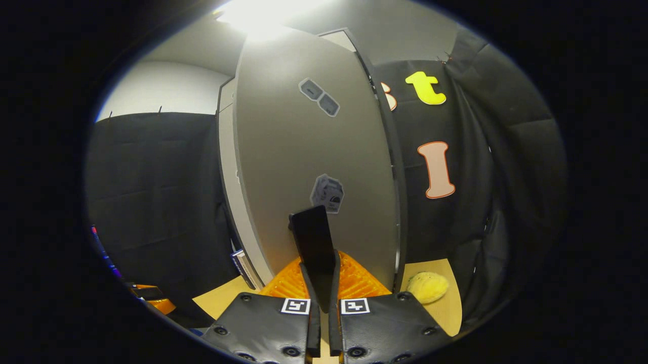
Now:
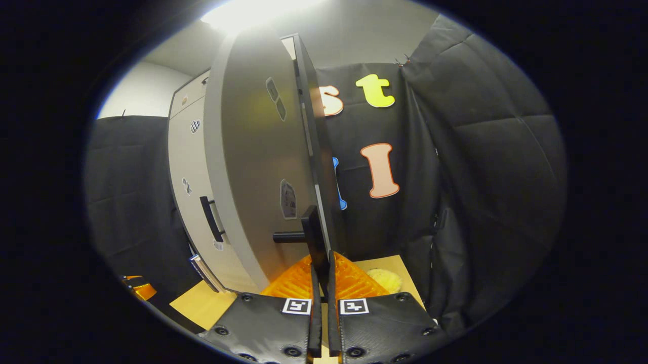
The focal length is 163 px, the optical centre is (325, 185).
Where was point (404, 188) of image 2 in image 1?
[459, 189]
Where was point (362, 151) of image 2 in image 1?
[419, 150]
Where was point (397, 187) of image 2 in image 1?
[453, 187]
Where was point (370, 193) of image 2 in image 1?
[426, 193]
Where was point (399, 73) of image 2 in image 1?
[444, 70]
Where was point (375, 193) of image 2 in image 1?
[431, 194]
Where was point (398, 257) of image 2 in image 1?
[446, 260]
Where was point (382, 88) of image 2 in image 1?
[432, 85]
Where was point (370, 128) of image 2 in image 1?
[426, 125]
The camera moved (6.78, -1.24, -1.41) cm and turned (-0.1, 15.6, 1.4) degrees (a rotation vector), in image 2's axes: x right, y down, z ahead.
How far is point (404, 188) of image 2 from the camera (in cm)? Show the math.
Match in image 1: (459, 189)
Lens distortion: too large to triangulate
Estimated depth ~ 79.4 cm
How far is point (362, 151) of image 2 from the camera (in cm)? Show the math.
Match in image 1: (419, 150)
Lens distortion: too large to triangulate
Estimated depth ~ 78.4 cm
